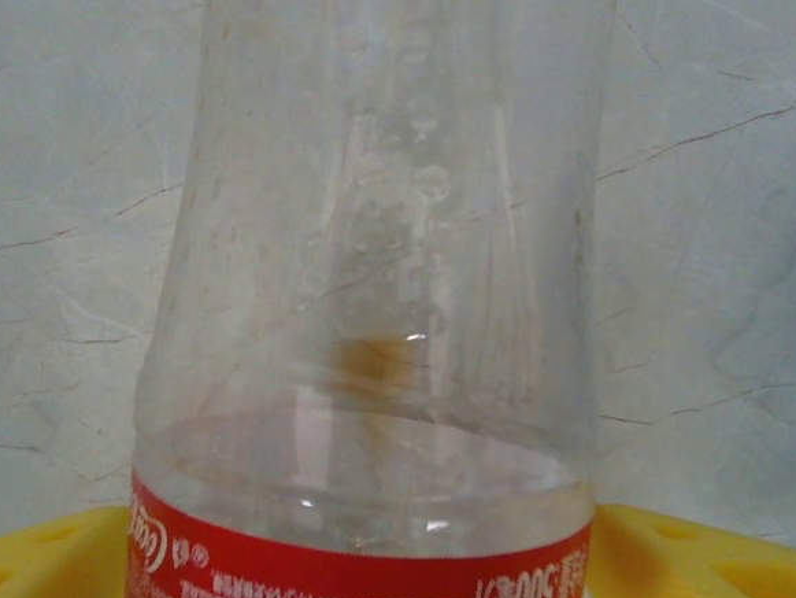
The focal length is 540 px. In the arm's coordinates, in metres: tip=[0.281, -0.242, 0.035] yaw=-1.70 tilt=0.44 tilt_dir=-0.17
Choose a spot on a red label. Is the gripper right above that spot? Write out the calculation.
Red label: pixel (350, 597)
Spot straight below the gripper: (359, 534)
Gap right in the picture ≈ -0.001 m
Gap up in the picture ≈ 0.009 m (measured parallel to the ground, though from here the point appears below the landing spot)
Picture right, in the arm's axes = (cos(yaw), sin(yaw)) = (cos(-1.70), sin(-1.70)) = (-0.129, -0.992)
Picture up, in the arm's axes = (-sin(yaw), cos(yaw)) = (0.992, -0.129)
Move = gap right * picture right + gap up * picture up = -0.001 * (-0.129, -0.992) + 0.009 * (0.992, -0.129) = (0.009, 0.000) m
Goal = tip + move = (0.281, -0.242) + (0.009, 0.000) = (0.290, -0.242) m
Length of the move = sqrt(0.009^2 + 0.000^2) = 0.009 m
Lined up (within 0.02 m)? 0.009 < 0.02, so yes
